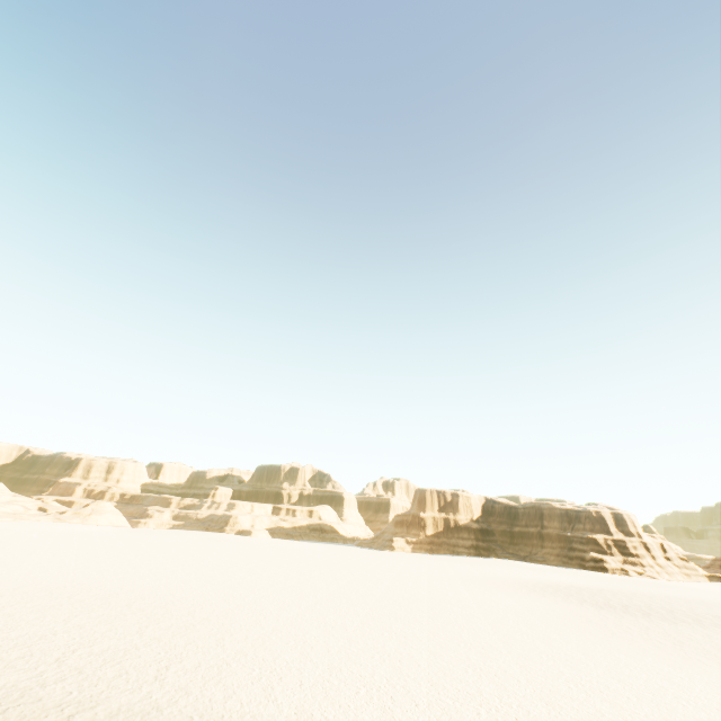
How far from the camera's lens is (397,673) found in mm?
13336

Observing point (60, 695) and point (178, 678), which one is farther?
point (178, 678)

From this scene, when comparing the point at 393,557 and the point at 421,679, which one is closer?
the point at 421,679

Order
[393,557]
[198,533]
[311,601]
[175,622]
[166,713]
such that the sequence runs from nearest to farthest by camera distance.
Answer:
[166,713] < [175,622] < [311,601] < [393,557] < [198,533]

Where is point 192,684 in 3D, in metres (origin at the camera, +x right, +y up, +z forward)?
(-5.16, -9.92, 11.05)

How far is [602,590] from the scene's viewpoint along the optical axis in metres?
44.9

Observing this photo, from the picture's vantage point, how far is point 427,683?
41.6 ft

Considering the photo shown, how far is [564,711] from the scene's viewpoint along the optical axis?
37.6 ft

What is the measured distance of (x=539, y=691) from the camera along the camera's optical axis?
506 inches

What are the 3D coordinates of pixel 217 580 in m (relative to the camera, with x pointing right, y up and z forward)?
(-11.33, -17.51, 28.66)

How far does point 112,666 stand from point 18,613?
343 inches

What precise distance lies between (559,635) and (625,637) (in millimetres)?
4933

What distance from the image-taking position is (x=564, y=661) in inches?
643

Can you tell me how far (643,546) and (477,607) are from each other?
74426 millimetres

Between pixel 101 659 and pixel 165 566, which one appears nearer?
pixel 101 659

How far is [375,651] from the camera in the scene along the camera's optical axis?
15445 millimetres

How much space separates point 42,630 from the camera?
14.5 metres

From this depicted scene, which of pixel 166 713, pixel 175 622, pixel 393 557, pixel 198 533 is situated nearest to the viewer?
pixel 166 713

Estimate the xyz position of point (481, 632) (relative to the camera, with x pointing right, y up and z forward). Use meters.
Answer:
(6.75, -15.16, 20.09)

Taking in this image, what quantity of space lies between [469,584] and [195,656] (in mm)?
35353

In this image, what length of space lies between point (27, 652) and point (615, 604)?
44.6m

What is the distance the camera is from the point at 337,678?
12.4 m

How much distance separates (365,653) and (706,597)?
5949 cm
